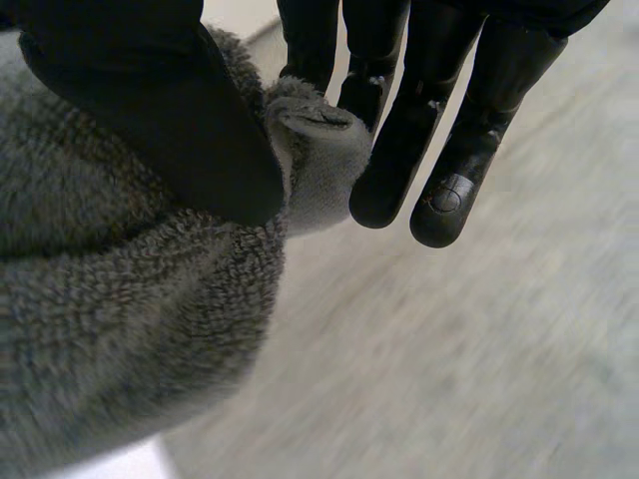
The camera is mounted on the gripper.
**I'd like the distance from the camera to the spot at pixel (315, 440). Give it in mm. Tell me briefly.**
The camera is 553 mm from the spot at pixel (315, 440).

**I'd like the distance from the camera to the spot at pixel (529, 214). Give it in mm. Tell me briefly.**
The camera is 606 mm from the spot at pixel (529, 214).

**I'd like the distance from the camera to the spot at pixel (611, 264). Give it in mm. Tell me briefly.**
The camera is 556 mm from the spot at pixel (611, 264).

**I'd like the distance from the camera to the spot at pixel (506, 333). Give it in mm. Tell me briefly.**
The camera is 551 mm from the spot at pixel (506, 333).

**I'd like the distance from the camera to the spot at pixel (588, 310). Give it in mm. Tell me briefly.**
The camera is 540 mm from the spot at pixel (588, 310).

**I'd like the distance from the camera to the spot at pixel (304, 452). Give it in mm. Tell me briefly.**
The camera is 550 mm from the spot at pixel (304, 452).

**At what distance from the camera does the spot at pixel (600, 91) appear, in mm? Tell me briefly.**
It's about 658 mm away.

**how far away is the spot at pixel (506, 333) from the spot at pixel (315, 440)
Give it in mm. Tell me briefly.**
Roughly 309 mm.

